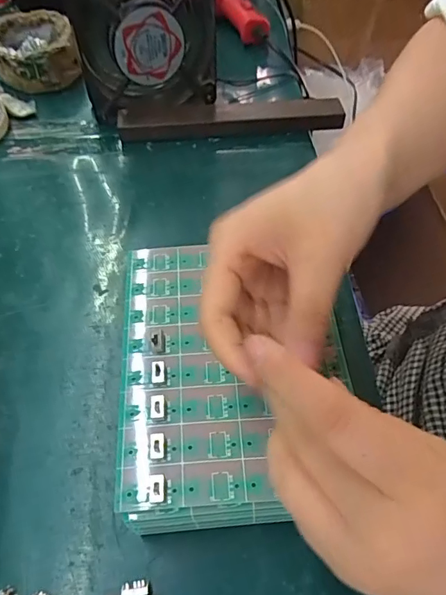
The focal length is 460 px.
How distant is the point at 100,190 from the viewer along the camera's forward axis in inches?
16.08

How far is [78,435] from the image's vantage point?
0.269 metres

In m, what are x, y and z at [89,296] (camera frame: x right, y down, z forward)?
(-0.097, 0.001, 0.335)

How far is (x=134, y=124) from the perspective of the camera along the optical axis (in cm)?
43.6

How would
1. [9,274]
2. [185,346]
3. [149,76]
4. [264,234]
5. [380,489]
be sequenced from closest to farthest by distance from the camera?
[380,489], [264,234], [185,346], [9,274], [149,76]

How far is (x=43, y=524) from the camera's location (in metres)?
0.236

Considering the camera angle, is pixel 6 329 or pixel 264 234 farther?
pixel 6 329

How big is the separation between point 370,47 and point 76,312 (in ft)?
2.666

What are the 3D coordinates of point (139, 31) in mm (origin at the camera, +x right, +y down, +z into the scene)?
(-69, -216, 412)

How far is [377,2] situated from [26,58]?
2.132 feet

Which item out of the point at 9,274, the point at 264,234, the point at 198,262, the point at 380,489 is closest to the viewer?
the point at 380,489

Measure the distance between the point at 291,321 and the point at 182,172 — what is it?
0.260 m

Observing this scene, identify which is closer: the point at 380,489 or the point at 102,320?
the point at 380,489

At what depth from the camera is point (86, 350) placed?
307mm

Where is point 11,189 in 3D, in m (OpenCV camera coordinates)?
(-0.179, -0.088, 0.404)

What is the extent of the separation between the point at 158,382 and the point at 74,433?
0.072 meters

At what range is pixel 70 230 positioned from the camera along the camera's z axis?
37.6 centimetres

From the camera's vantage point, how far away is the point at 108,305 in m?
0.332

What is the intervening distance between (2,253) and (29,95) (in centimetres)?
20.3

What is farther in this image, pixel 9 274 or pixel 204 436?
pixel 9 274

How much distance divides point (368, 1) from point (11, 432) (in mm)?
901

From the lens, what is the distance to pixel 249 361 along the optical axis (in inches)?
7.92

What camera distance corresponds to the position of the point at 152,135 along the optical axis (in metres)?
0.444
